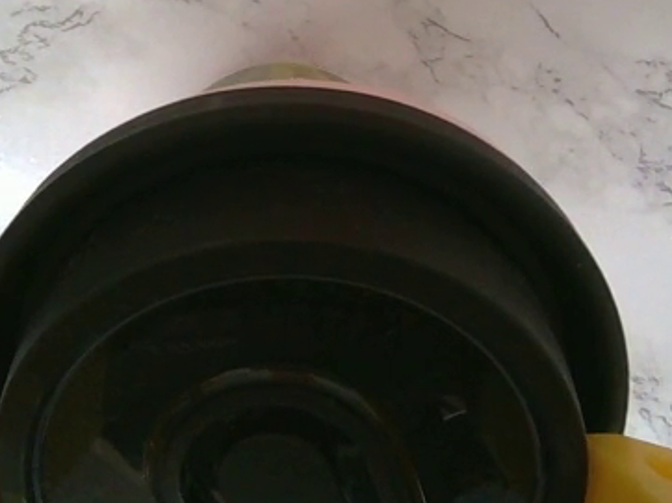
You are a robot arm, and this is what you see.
The camera is separated from the spot at pixel (95, 374) by 8.1 cm.
The range from the camera to the spot at pixel (387, 377) is 8.2 cm.
Looking at the round black lid at (284, 348) and the spot at pixel (561, 169), the one further back is the spot at pixel (561, 169).
The photo places the spot at pixel (383, 206) at a depth of 8.0 cm.
The spot at pixel (387, 377) lies at a distance from the round black lid at (284, 348) of about 1.2 cm.
The camera sees the spot at pixel (186, 286) at a depth of 7.4 cm.
